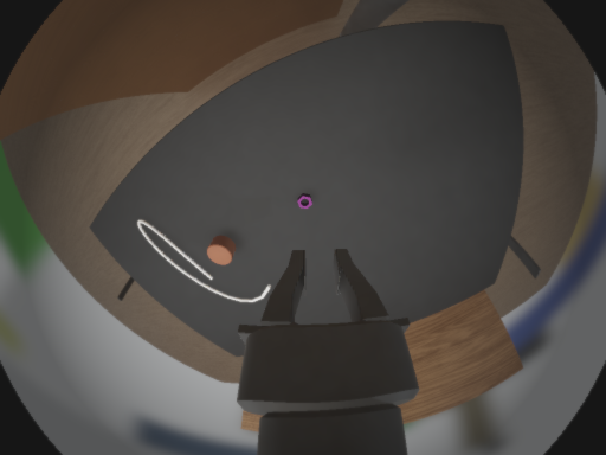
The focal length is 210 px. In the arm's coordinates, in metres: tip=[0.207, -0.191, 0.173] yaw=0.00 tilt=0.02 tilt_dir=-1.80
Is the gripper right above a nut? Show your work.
Nut: pixel (304, 204)
Spot straight below the gripper: (314, 197)
Offset right in the picture ~ -0.012 m
Offset up in the picture ~ -0.007 m
Picture right, in the arm's axes = (cos(yaw), sin(yaw)) = (cos(0.00), sin(0.00)) = (1.000, 0.000)
Picture up, in the arm's axes = (-sin(yaw), cos(yaw)) = (0.000, 1.000)
Move = offset right * picture right + offset up * picture up = -0.012 * (1.000, 0.000) + (-0.007) * (0.000, 1.000) = (-0.012, -0.007) m
New position = tip + move = (0.207, -0.191) + (-0.012, -0.007) = (0.195, -0.198) m
Length of the move = sqrt((-0.012)**2 + (-0.007)**2) = 0.014 m
Lined up (within 0.02 m)? 0.014 < 0.02, so yes
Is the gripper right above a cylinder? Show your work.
Cylinder: pixel (221, 250)
Spot straight below the gripper: (314, 197)
Offset right in the picture ~ -0.129 m
Offset up in the picture ~ -0.065 m
Picture right, in the arm's axes = (cos(yaw), sin(yaw)) = (cos(0.00), sin(0.00)) = (1.000, 0.000)
Picture up, in the arm's axes = (-sin(yaw), cos(yaw)) = (0.000, 1.000)
Move = offset right * picture right + offset up * picture up = -0.129 * (1.000, 0.000) + (-0.065) * (0.000, 1.000) = (-0.129, -0.065) m
New position = tip + move = (0.207, -0.191) + (-0.129, -0.065) = (0.078, -0.256) m
Length of the move = sqrt((-0.129)**2 + (-0.065)**2) = 0.144 m
Lined up (within 0.02 m)? 0.144 >= 0.02, so no
